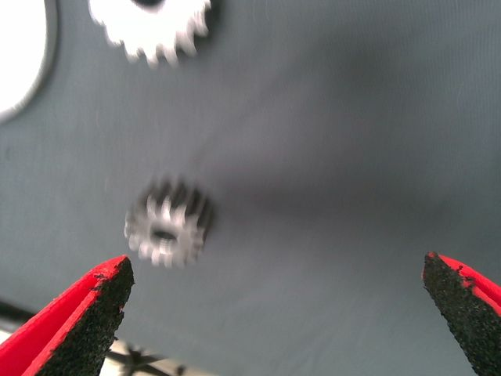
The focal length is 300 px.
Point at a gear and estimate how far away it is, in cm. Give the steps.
Location: (150, 27)
Edge pixels: (106, 32), (206, 32)
Apparent size = 206 − 106 = 100 px
Physical size ≈ 4.3 cm
Depth = focal length × physical size ÷ apparent size = 300 × 4.3 ÷ 100 = 12.9 cm
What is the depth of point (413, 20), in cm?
11.4
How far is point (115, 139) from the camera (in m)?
0.158
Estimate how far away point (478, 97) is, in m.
0.127
